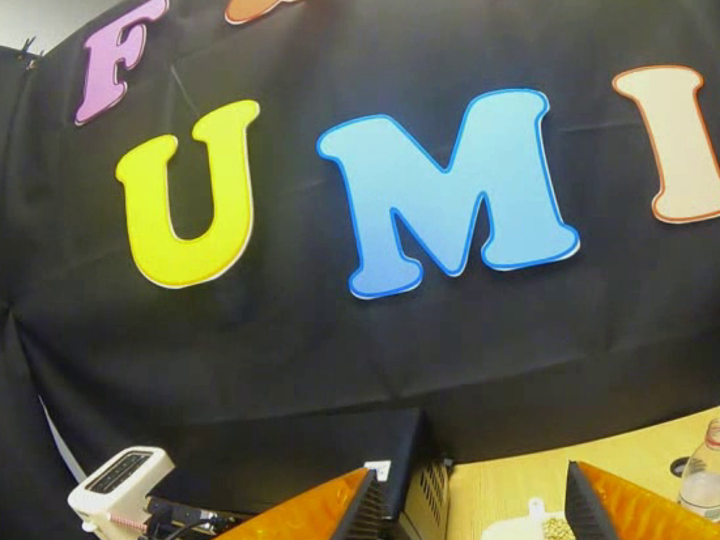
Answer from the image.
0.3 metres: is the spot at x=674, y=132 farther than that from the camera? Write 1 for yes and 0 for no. 1
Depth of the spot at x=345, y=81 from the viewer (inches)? approx. 23.1 inches
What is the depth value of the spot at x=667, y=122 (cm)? approx. 47.0 centimetres
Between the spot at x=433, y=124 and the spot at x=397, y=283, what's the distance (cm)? approx. 26.4 centimetres
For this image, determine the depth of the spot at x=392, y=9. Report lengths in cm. approx. 55.8 centimetres
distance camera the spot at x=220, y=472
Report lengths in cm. approx. 44.8 centimetres
